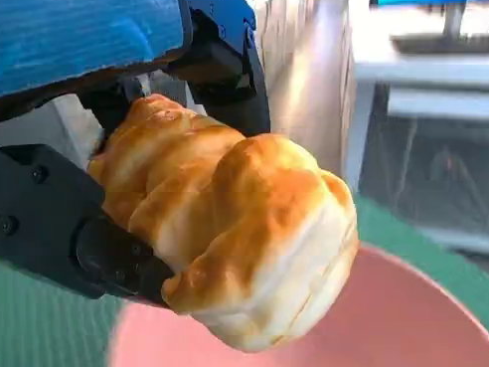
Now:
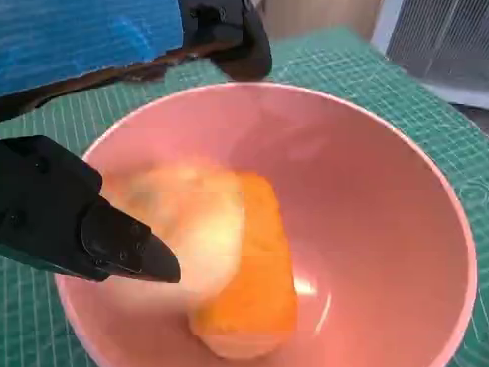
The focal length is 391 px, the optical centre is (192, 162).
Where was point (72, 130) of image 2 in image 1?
hidden
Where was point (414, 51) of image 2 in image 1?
[381, 195]
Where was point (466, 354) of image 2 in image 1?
out of view
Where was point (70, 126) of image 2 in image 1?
hidden
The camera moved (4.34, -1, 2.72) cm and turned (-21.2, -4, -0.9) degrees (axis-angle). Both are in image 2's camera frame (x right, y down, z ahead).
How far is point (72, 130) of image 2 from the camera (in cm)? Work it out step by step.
Same point in image 1: hidden, so can't triangulate
Depth ≈ 38.7 cm
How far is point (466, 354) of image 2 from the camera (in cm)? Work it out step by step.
Same point in image 1: out of view, so can't triangulate
Depth ≈ 23.0 cm
